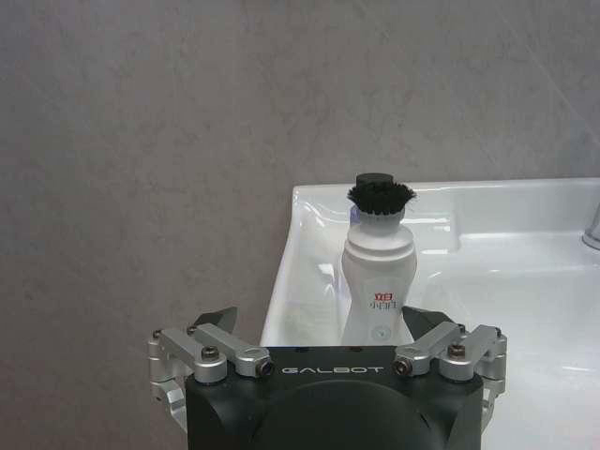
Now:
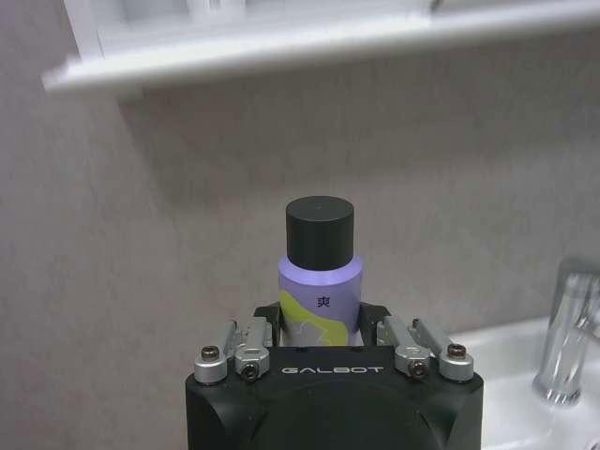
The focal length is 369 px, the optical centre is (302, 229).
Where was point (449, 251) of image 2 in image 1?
[515, 83]
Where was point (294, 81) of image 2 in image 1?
out of view
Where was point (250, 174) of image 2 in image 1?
out of view
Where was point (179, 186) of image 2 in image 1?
out of view
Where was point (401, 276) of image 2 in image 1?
[461, 105]
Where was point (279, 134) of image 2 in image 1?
out of view
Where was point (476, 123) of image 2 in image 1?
out of view
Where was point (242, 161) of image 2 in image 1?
out of view
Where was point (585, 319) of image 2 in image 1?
out of view
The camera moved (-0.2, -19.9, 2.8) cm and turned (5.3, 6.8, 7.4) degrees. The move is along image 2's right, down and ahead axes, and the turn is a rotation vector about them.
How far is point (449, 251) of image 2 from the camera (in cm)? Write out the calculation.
In image 1: (515, 83)
Lens distortion: small
With the camera's turn undone = (515, 83) rotated by (-5.3, -6.8, -7.4) degrees = (438, 107)
Parallax in y = 107 - 251 = -144 px
Pixels from centre = 107 - 229 = -122 px
Depth = (focal length · move down - pixels from centre · move ahead) / parallax = (369 · (-19.9) - (-122) · 2.8) / (-144) = (-7343.1 - (-341.6)) / (-144) = -7001.5 / (-144) = 48.6 cm
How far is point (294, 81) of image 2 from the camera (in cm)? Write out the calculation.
In image 1: out of view, so can't triangulate
Depth ≈ 39.0 cm
